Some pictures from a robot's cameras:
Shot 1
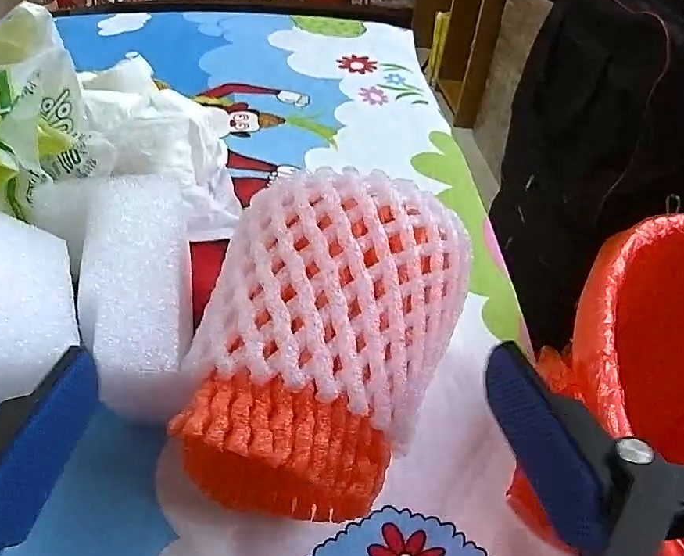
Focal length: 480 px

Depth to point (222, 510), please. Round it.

Approximately 14 cm.

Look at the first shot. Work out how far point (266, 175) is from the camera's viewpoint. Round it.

Approximately 26 cm.

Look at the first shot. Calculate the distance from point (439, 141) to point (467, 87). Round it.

Approximately 132 cm.

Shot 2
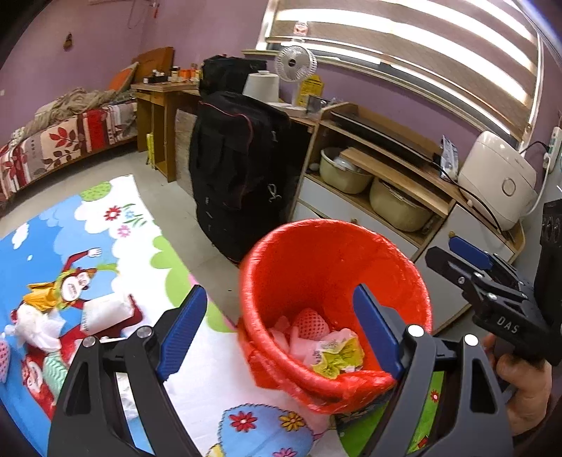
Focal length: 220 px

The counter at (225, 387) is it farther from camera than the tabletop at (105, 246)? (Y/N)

N.

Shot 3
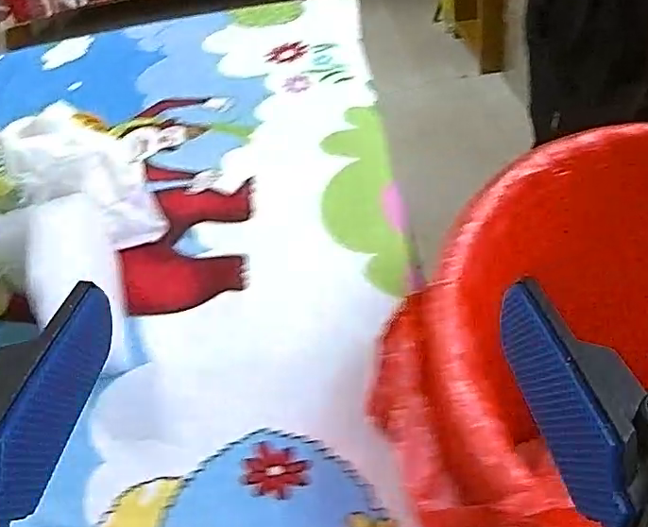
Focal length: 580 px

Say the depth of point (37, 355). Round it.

Approximately 9 cm.

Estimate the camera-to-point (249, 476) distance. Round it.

Approximately 21 cm.

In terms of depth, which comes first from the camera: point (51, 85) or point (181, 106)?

Point (181, 106).

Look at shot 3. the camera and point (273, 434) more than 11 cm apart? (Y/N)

Y.

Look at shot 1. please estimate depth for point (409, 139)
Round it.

Approximately 31 cm.

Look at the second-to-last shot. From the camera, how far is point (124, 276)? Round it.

Approximately 23 cm.

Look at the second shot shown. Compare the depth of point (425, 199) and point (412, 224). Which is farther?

Point (412, 224).

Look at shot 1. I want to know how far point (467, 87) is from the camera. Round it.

Approximately 147 cm.

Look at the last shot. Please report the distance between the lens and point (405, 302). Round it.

Approximately 23 cm.

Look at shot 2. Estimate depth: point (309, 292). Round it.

Approximately 41 cm.

